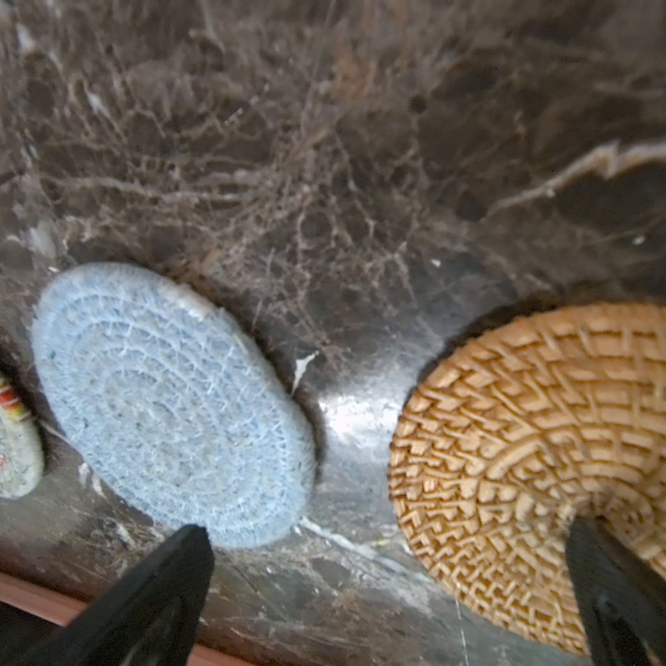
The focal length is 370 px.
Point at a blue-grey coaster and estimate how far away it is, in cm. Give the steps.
Location: (177, 412)
Opposite edges: (60, 276), (286, 533)
Size in pixels = sqrt((286 - 60)**2 + (533 - 276)**2) = 342 px
Actual size ~ 10.3 cm
Distance from the camera = focal length * actual size / size in pixels = 370 * 10.3 / 342 = 11.1 cm
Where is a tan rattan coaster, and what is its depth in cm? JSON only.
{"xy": [651, 417], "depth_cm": 7.8}
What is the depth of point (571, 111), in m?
0.065
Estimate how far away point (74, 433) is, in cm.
14.4
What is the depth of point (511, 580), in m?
0.109
